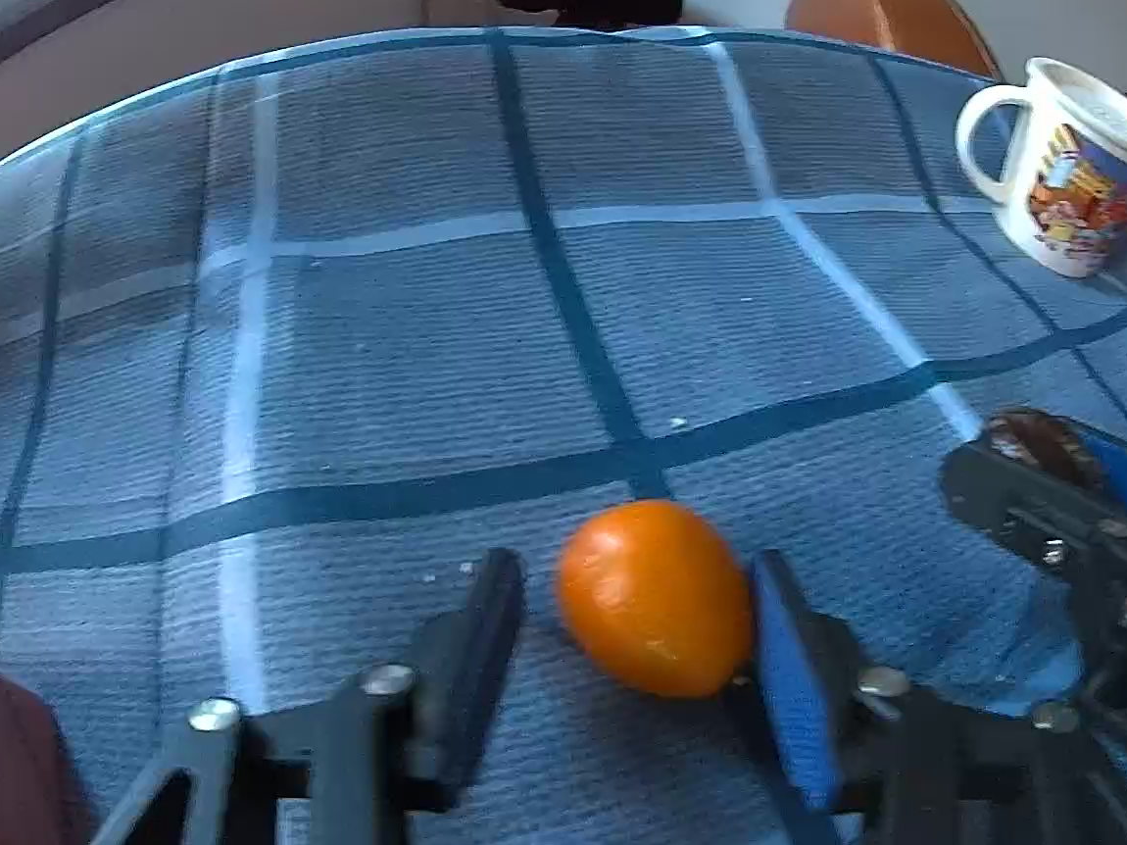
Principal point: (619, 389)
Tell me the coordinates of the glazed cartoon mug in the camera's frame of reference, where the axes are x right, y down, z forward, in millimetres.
219, -116, 223
